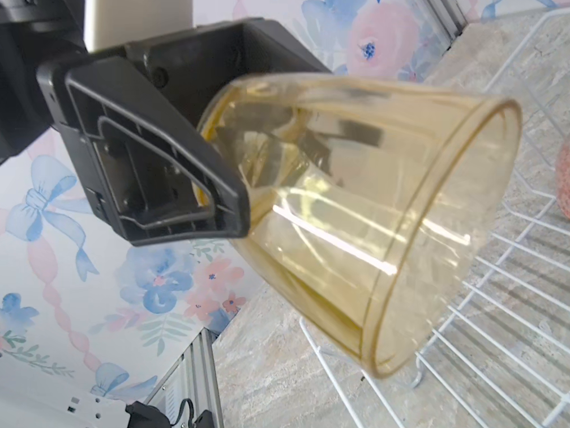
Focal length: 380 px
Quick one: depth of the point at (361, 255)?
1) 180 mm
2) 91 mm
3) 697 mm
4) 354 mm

2)

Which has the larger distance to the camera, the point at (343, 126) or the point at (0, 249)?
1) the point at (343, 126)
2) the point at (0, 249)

2)

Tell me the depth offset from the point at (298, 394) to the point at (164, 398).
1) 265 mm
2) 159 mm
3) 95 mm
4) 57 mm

1)

